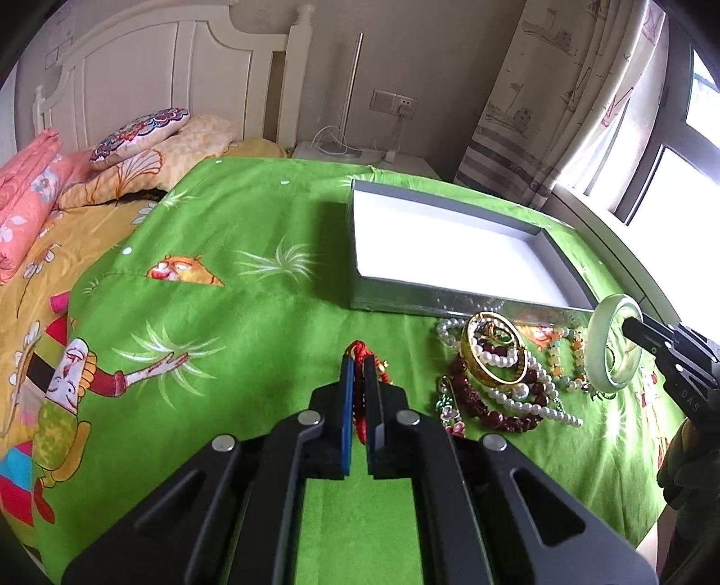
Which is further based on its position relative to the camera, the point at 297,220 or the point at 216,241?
the point at 297,220

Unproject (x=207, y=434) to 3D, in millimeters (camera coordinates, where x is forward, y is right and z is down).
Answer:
(123, -84, 76)

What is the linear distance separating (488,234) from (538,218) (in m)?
0.246

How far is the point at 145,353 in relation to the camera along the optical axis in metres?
0.142

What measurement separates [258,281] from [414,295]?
0.119m

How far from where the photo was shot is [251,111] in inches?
31.95

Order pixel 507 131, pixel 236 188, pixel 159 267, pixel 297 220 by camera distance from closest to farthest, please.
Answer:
pixel 159 267
pixel 297 220
pixel 236 188
pixel 507 131

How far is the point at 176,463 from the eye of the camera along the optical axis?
0.105m

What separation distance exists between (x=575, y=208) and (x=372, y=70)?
32.58 inches

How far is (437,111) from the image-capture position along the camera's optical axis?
35.54 inches

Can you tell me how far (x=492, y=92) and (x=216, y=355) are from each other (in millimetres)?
1039

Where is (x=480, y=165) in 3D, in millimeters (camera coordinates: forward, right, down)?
(771, 394, -426)

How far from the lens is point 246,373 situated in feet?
0.509

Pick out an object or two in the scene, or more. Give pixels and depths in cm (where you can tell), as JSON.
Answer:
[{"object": "red cord bracelet", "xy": [358, 349]}, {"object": "green bedspread", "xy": [234, 324], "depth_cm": 17.6}, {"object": "gold bangle", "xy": [488, 365]}]

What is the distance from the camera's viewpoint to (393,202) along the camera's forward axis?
12.65 inches

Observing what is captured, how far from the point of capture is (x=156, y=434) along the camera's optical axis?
112 mm

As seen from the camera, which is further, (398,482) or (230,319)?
(230,319)

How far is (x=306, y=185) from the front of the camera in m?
0.334
